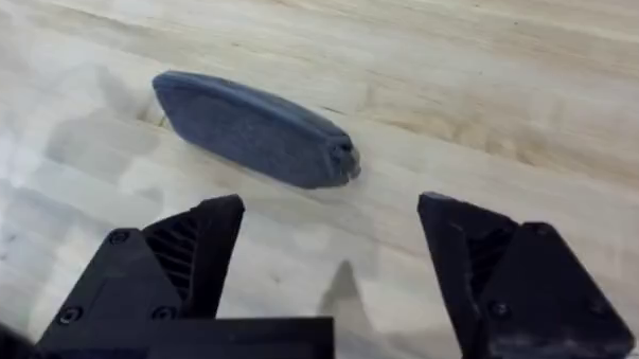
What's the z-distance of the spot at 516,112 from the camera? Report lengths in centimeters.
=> Approximately 42.8 centimeters.
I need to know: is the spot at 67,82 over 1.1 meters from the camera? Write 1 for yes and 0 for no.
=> 0
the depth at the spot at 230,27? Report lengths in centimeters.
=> The camera is 54.7 centimeters from the spot at 230,27.
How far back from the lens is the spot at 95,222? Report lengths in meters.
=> 0.482 meters, roughly.
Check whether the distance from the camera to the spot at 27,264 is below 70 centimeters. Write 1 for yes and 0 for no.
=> 1
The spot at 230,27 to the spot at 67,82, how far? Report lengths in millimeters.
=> They're about 253 millimeters apart.
